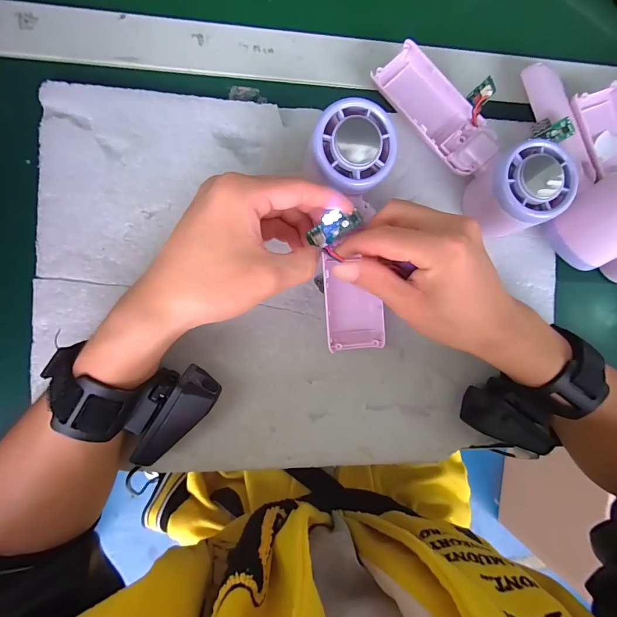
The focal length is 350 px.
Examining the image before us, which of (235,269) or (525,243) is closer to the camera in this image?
(235,269)

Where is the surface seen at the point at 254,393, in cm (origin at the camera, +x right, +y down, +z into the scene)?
(-4.1, 6.6, 26.7)

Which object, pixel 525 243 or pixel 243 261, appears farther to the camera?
pixel 525 243

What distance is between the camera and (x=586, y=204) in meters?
0.254

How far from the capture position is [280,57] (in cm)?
27.8

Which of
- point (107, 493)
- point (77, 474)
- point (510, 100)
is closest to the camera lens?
point (77, 474)

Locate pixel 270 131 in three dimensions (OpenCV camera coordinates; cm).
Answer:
(-3.0, -13.8, 26.9)

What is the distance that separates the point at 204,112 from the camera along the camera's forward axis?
261 mm

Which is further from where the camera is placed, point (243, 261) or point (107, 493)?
point (107, 493)

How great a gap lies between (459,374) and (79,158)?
33.5 centimetres

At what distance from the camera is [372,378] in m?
0.276

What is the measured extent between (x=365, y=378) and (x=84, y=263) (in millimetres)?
227

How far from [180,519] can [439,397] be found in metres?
0.318

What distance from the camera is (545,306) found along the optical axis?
0.293m

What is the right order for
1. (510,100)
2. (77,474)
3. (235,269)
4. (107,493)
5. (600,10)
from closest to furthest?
(235,269) → (77,474) → (107,493) → (510,100) → (600,10)

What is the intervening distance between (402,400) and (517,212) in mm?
160

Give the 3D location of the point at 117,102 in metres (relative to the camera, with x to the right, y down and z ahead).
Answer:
(-0.140, -0.151, 0.254)

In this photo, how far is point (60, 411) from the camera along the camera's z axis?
0.608 ft

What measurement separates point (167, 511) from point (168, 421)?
257 mm

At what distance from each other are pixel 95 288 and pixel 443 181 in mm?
283

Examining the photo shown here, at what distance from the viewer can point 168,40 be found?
269 millimetres

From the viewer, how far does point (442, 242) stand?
0.193 m

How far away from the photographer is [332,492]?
0.371 meters
